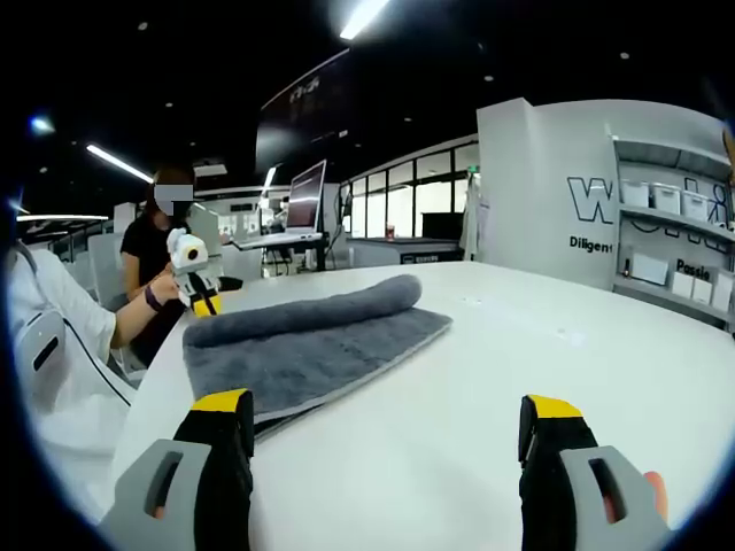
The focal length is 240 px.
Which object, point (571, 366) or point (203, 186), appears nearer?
point (571, 366)

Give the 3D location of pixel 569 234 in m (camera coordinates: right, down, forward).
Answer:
(1.913, -0.539, 1.903)

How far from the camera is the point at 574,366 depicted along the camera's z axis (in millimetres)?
239

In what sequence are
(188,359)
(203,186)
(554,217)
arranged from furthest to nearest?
(203,186), (554,217), (188,359)

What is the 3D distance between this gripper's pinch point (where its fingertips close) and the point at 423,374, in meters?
0.145

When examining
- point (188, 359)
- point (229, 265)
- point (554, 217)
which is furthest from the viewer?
point (229, 265)

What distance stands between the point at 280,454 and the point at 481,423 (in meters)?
0.170

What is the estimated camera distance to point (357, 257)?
120.27 inches

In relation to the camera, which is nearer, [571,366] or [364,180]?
[571,366]

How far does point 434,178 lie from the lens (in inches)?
159.43

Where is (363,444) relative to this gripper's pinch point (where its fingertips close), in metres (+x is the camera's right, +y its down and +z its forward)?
(-0.026, 0.068, 0.034)

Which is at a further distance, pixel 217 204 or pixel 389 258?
pixel 217 204

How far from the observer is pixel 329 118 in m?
2.760

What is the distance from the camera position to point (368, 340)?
31.7 centimetres

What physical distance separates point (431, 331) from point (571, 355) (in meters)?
0.224

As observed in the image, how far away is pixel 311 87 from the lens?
1.991 metres

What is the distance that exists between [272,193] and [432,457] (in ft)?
19.977

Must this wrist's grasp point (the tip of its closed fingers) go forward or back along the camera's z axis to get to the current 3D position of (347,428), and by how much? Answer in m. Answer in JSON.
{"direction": "forward", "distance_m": 0.051}

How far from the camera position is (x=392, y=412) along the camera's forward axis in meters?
0.201

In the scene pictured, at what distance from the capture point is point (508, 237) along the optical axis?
2.429 meters

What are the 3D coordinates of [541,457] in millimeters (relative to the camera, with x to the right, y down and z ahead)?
(61, 65, 61)

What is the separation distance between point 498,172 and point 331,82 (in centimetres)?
218.5

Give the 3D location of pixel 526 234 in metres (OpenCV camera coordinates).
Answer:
(1.568, -0.571, 2.261)

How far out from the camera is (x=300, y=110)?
94.71 inches

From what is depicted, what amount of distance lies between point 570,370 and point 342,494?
29.7cm

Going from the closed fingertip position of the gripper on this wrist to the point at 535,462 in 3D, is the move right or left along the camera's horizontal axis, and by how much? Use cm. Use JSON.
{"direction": "right", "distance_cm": 4.8}

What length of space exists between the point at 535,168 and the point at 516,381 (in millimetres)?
2699
